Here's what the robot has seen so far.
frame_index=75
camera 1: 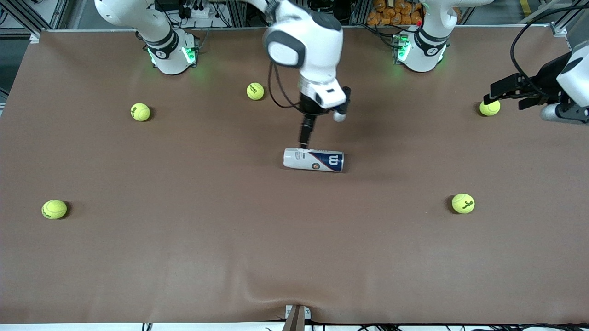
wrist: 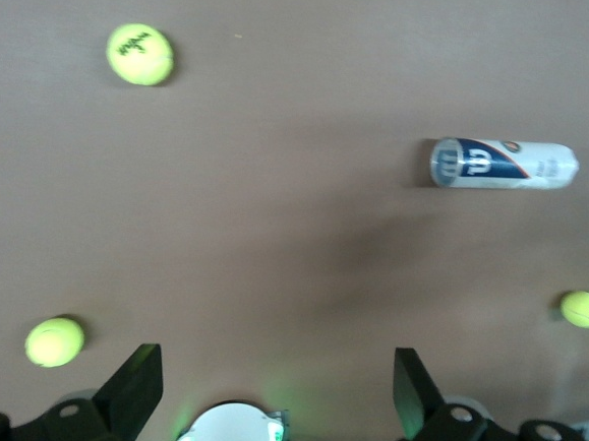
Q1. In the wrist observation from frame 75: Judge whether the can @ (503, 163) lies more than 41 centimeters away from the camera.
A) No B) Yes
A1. B) Yes

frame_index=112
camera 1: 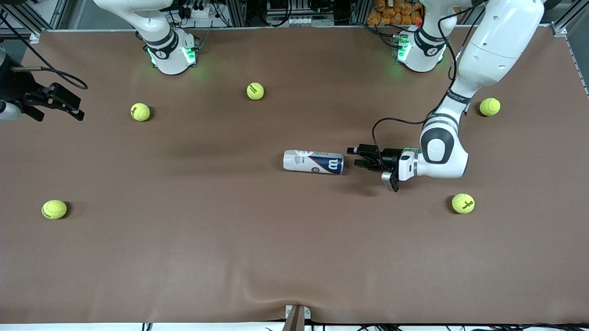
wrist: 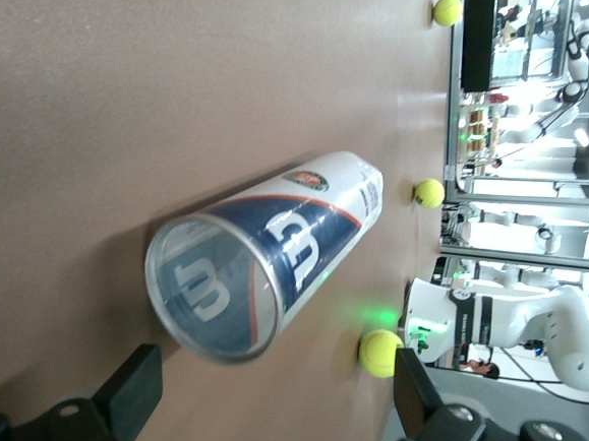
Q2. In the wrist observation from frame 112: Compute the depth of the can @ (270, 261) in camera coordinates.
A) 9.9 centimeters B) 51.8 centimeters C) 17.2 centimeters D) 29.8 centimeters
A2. C) 17.2 centimeters

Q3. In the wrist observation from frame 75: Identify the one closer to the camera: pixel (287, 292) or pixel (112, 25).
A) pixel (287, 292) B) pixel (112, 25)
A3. B) pixel (112, 25)

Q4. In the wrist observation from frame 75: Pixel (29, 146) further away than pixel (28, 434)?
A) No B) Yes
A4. B) Yes

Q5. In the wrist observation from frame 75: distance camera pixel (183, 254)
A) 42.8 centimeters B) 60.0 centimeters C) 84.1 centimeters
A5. B) 60.0 centimeters

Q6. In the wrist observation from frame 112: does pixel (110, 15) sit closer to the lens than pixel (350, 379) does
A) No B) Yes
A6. B) Yes

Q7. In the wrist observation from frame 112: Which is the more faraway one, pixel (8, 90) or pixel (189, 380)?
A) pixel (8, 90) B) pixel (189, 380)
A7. B) pixel (189, 380)

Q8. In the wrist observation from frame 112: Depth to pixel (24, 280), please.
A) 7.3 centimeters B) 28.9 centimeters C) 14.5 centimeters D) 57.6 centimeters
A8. C) 14.5 centimeters

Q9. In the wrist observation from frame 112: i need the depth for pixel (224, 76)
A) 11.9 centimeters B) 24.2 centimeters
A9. B) 24.2 centimeters

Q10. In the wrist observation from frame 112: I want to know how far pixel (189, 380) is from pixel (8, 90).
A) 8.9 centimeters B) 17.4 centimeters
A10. B) 17.4 centimeters

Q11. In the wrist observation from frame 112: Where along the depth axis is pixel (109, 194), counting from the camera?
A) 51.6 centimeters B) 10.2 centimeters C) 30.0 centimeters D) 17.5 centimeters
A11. D) 17.5 centimeters

